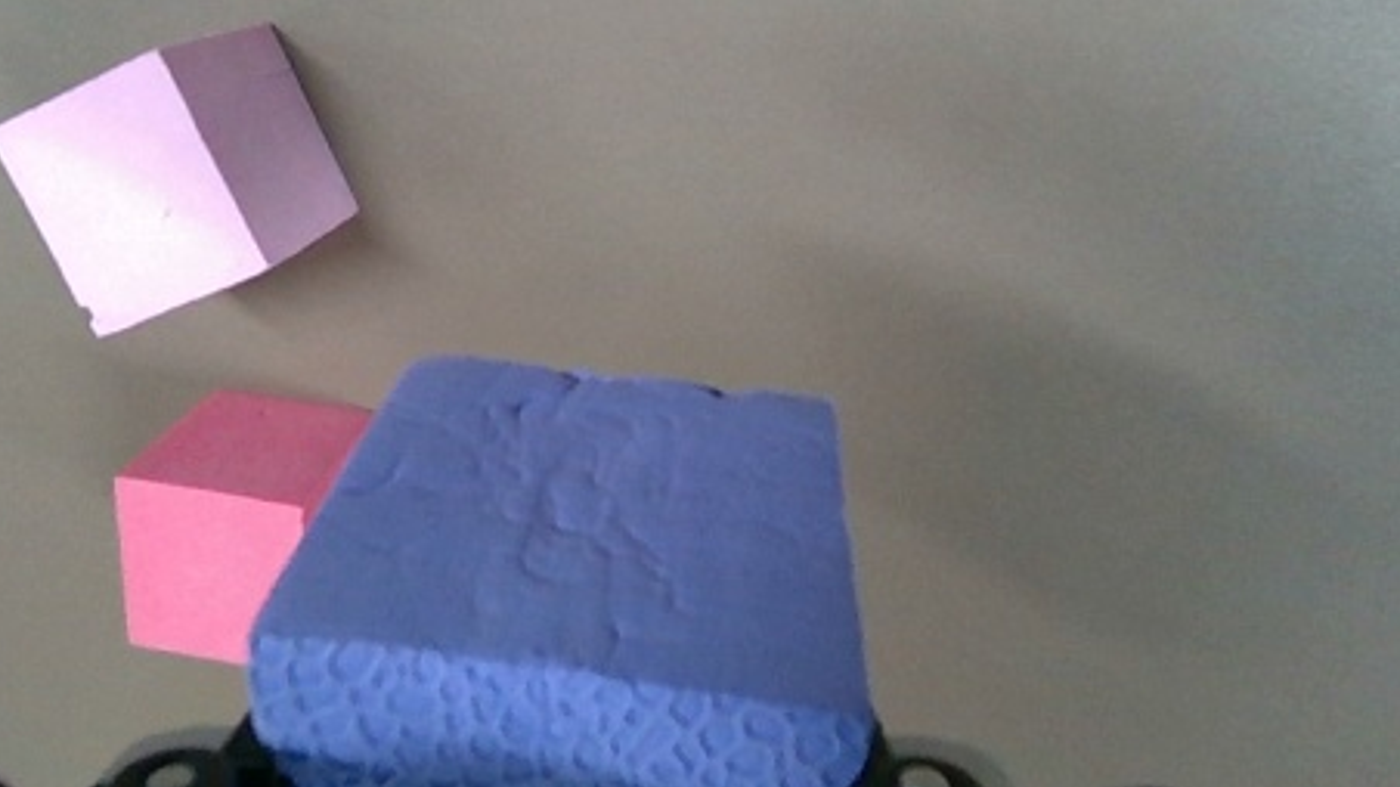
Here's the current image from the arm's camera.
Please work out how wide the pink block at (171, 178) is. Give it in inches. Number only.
3.2
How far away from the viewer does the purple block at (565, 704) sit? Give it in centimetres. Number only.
11.4
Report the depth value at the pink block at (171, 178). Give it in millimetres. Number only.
314
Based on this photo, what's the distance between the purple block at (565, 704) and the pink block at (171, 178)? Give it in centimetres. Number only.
24.1
